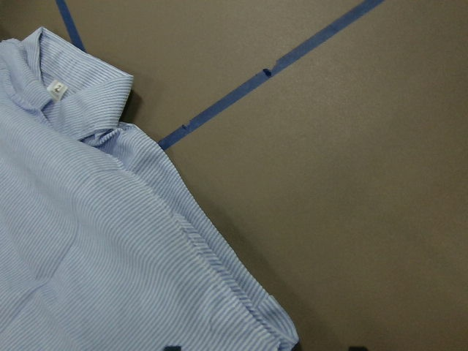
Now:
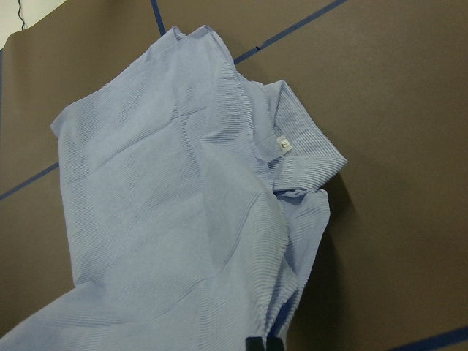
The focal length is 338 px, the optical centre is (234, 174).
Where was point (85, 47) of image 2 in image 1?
out of view
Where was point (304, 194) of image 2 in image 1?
out of view
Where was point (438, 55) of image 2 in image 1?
out of view
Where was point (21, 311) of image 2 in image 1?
out of view
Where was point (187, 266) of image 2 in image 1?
out of view
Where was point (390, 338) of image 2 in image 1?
out of view
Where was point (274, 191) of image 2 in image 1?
out of view
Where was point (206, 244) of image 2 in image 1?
out of view
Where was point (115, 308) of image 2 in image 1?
out of view
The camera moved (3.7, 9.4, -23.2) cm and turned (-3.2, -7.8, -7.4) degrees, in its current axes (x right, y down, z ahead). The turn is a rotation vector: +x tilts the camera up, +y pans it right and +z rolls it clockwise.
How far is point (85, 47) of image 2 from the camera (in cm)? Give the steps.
Same point in image 1: out of view, so can't triangulate
Depth by eye ≈ 64.5 cm
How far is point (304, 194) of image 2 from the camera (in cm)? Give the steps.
Same point in image 1: out of view, so can't triangulate
Depth by eye ≈ 33.7 cm
